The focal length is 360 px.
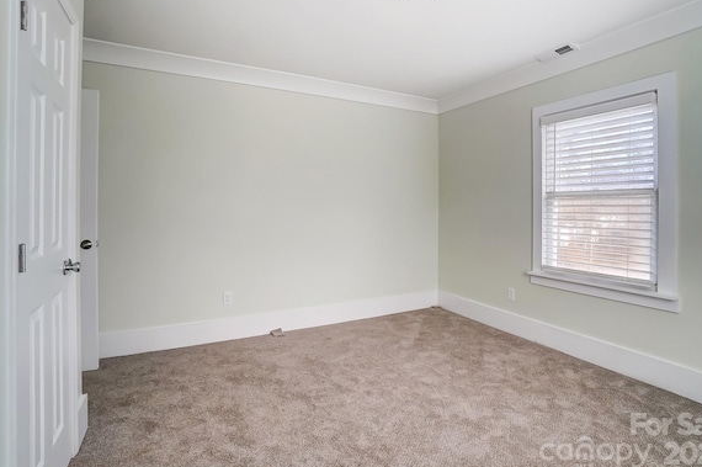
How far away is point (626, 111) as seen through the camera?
2583 millimetres

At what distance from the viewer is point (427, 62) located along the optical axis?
319 centimetres

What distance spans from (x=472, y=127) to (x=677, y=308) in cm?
242

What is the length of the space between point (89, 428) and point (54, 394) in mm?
618

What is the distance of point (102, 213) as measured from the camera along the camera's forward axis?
9.82 ft

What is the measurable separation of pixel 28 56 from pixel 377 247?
3.28 m

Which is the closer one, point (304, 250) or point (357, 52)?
point (357, 52)

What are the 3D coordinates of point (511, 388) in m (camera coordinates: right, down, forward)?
(1.09, 1.05, 2.45)

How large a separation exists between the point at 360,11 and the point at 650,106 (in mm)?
2122

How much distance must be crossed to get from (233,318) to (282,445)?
1.72 m

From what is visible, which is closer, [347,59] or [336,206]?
[347,59]

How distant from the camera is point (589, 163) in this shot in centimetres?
283

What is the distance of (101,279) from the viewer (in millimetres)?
3022

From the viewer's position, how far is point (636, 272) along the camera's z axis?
257cm

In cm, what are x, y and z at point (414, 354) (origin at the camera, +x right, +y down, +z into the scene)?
(54, 101, 306)

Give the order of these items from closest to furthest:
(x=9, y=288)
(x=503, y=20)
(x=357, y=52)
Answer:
1. (x=9, y=288)
2. (x=503, y=20)
3. (x=357, y=52)

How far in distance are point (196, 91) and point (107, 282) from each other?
69.8 inches

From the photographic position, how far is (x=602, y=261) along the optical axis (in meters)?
2.77

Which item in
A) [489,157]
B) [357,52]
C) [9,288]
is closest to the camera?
[9,288]

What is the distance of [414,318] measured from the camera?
4.00 metres

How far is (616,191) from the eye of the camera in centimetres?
265

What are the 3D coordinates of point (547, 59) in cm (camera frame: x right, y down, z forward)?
(170, -150, 304)
